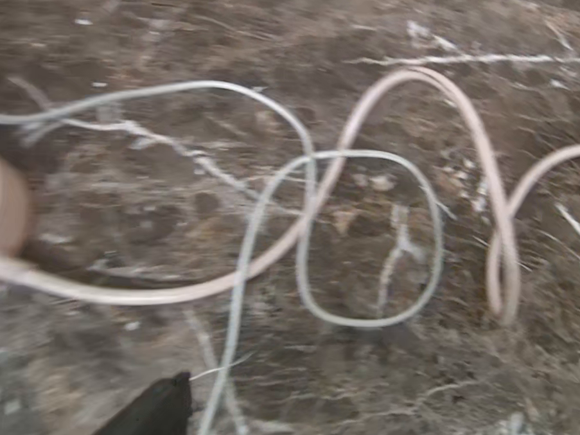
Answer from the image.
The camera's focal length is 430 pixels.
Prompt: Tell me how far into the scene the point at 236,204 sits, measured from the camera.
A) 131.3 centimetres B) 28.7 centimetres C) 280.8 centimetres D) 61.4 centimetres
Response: B

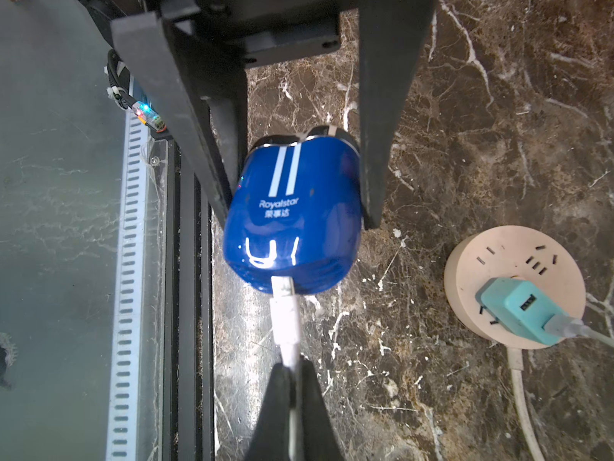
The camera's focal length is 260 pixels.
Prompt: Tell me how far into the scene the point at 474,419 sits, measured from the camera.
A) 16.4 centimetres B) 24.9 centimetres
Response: B

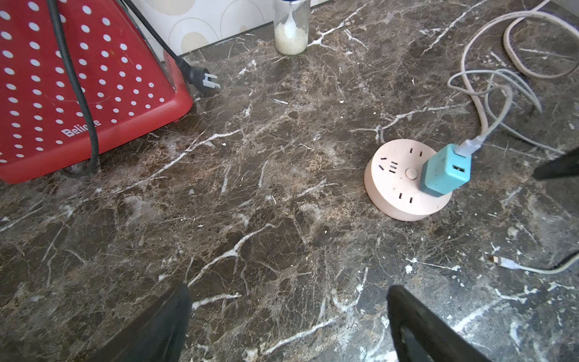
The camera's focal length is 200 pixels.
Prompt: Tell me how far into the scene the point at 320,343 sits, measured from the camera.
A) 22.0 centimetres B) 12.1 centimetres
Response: A

